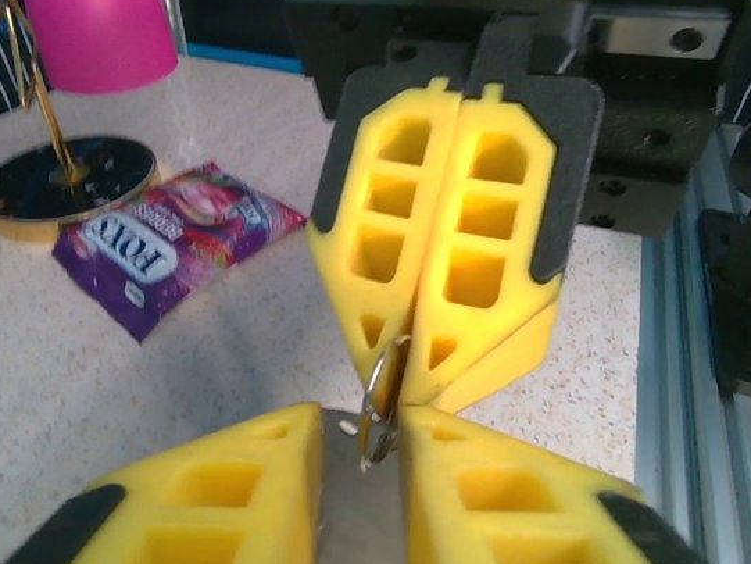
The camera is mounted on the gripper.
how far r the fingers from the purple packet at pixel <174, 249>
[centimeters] 32.9
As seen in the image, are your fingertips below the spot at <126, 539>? no
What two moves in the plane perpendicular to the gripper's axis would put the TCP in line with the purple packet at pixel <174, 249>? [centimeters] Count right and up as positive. -13.7, -11.5
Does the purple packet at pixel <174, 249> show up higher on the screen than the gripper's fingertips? yes
